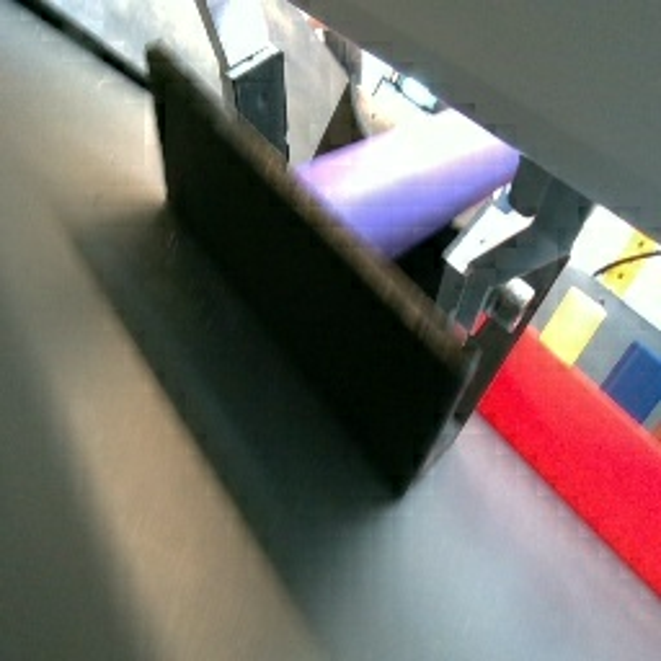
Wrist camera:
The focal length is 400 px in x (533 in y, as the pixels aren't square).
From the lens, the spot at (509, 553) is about 13.0 cm away.
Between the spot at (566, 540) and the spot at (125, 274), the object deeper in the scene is the spot at (566, 540).
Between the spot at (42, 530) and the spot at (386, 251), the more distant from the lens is the spot at (386, 251).
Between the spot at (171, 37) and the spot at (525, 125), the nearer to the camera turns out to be the spot at (525, 125).
